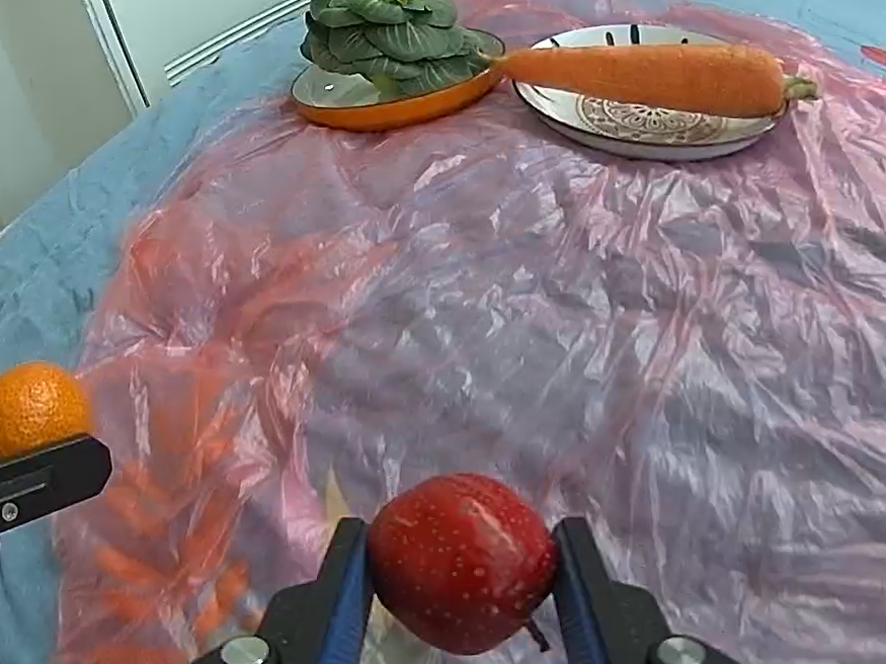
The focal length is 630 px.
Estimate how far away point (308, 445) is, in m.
0.246
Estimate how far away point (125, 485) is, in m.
0.241
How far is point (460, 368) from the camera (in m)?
0.257
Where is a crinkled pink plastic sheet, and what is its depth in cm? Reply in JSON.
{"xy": [841, 381], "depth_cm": 21.6}
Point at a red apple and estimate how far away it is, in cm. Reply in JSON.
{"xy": [465, 563], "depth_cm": 10.3}
